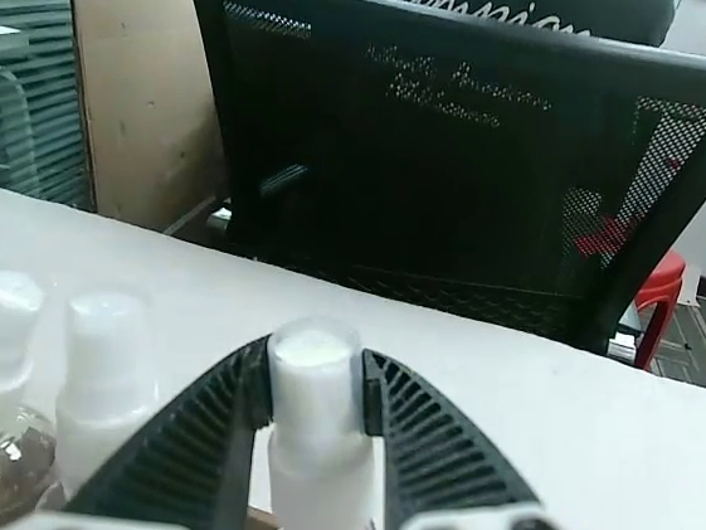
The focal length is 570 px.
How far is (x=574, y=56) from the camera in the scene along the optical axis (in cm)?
43.7

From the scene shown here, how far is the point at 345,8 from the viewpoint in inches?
18.02

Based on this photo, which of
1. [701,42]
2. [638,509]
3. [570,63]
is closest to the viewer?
[638,509]

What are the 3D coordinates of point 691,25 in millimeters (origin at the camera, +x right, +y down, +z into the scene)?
(1008, -713, 1747)

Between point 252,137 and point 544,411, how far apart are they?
368mm

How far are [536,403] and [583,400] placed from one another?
0.104 feet

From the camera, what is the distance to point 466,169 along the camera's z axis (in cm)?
52.2

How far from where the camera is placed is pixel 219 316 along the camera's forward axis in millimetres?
394

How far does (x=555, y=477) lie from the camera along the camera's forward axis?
1.028 ft

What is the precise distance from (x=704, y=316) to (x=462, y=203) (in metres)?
1.657

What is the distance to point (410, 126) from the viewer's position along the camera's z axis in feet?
1.679

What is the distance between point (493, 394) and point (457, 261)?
0.236 m

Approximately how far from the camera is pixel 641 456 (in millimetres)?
333

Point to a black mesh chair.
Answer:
[462,161]

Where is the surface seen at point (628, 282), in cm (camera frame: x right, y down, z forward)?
(25.4, 1.6, 54.0)

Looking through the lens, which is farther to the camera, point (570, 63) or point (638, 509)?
point (570, 63)

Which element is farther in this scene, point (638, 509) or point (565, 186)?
point (565, 186)

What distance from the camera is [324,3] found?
1.508ft
